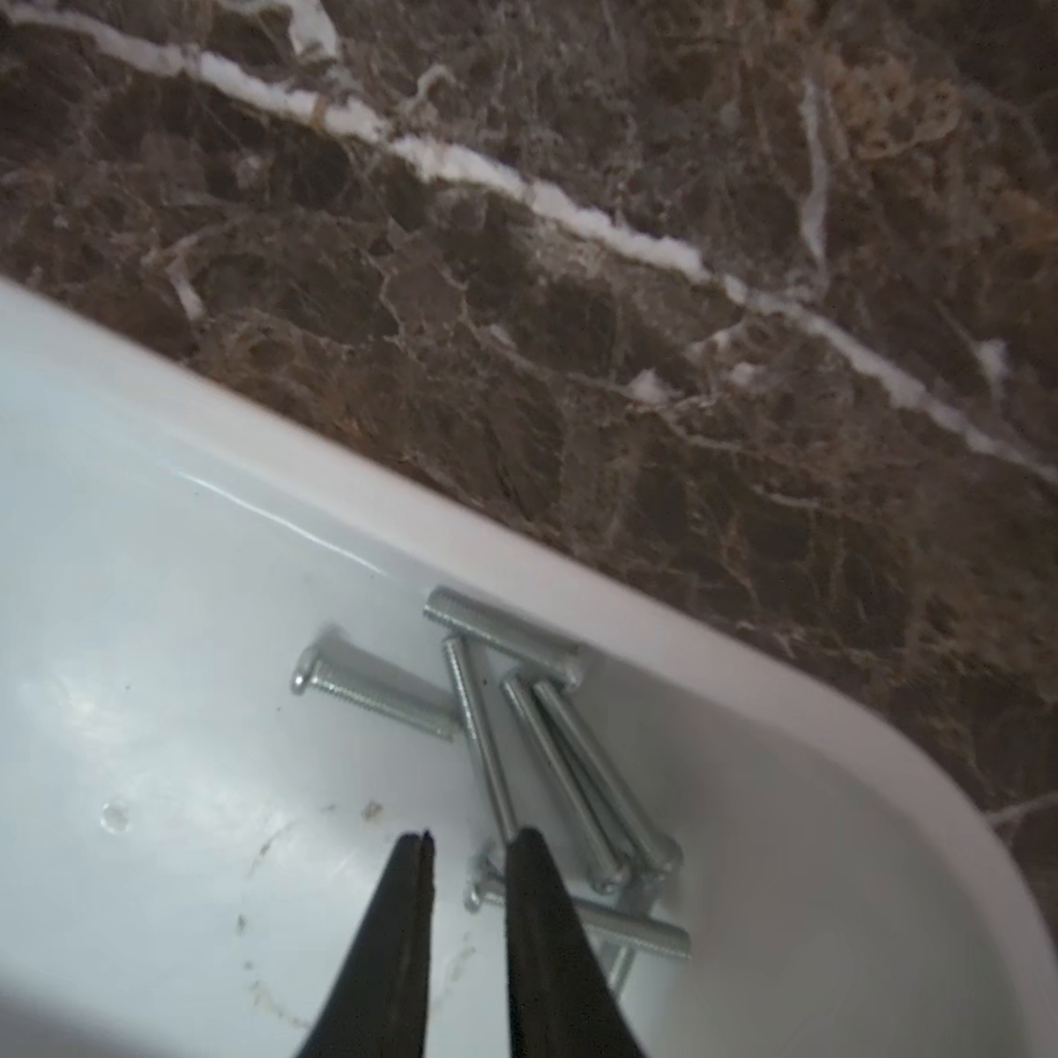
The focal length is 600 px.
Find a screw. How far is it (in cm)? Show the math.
Location: (323, 674)
Edge pixels: (296, 666), (443, 711)
Size in the image = sqrt((443 - 296)**2 + (711 - 666)**2) = 154 px
Physical size ~ 3.1 cm
Depth = focal length * physical size / size in the image = 600 * 3.1 / 154 = 12.1 cm
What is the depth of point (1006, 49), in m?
0.119
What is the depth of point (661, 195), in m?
0.119
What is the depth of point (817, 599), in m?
0.123
